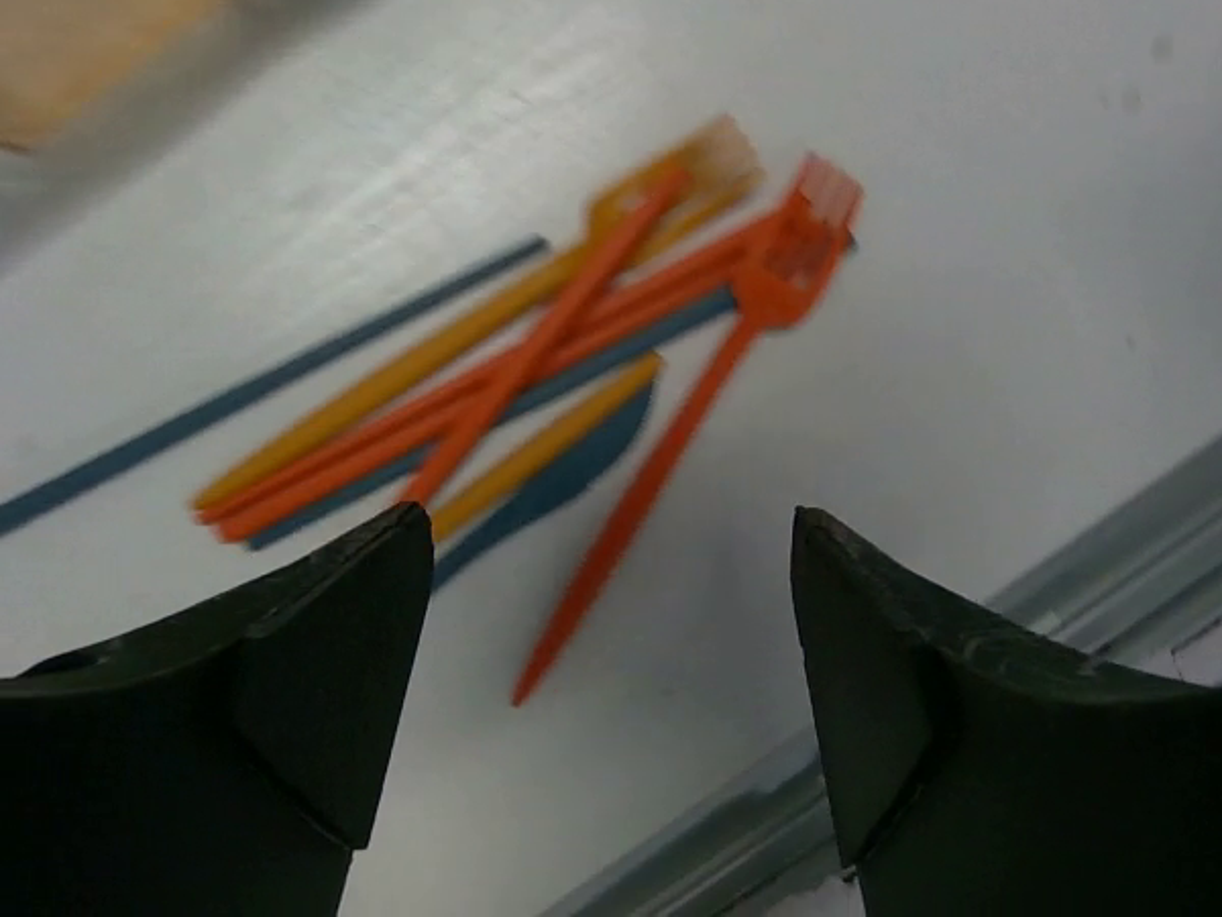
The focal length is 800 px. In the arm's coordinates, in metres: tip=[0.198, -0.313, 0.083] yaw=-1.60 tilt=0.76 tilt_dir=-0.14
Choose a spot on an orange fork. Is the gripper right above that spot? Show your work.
Orange fork: pixel (781, 280)
Going straight down, the gripper lands at: (592, 461)
Offset right in the image ≈ 0.050 m
Offset up in the image ≈ 0.048 m
Image right, in the arm's axes = (cos(yaw), sin(yaw)) = (cos(-1.60), sin(-1.60)) = (-0.029, -1.000)
Image up, in the arm's axes = (-sin(yaw), cos(yaw)) = (1.000, -0.029)
Move = offset right × image right + offset up × image up = 0.050 × (-0.029, -1.000) + 0.048 × (1.000, -0.029) = (0.047, -0.051) m
Goal = tip + move = (0.198, -0.313) + (0.047, -0.051) = (0.245, -0.364) m
Length of the move = √(0.047² + (-0.051)²) = 0.069 m
Lined up (within 0.02 m)? 0.069 ≥ 0.02, so no
